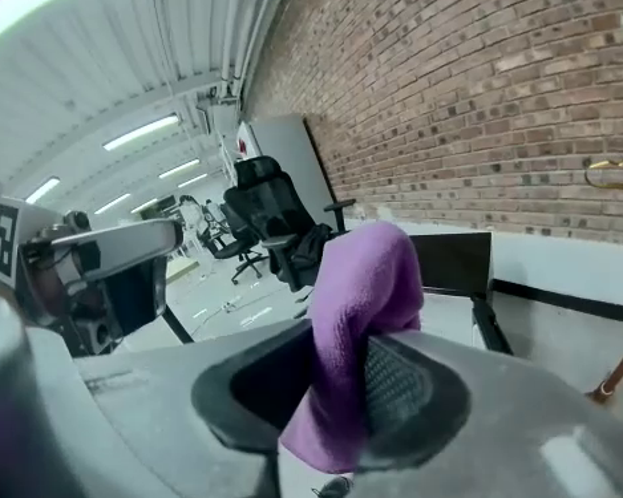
[request] Answer this for the image: point column 245, row 104 closer to the camera than the purple cloth at column 367, row 278? (Y/N)
[reply] N
[request] So how much further back is point column 206, row 181 than point column 444, row 160, then?
[reply] 331.7 cm
[request] Assess if point column 249, row 171 is at a larger distance from the camera than point column 383, row 250. (Y/N)
[reply] Y
[request] camera to point column 497, row 278 distance pls
[reply] 82.7 cm
[request] How long would a straight line from point column 444, row 160 to the purple cloth at column 367, row 278 be?
[reply] 106.9 cm
[request] How far is point column 480, row 258 from point column 206, row 181?
[reply] 487.9 cm
[request] How far away from the viewer does point column 480, row 258 sit?
[reply] 51.3 cm
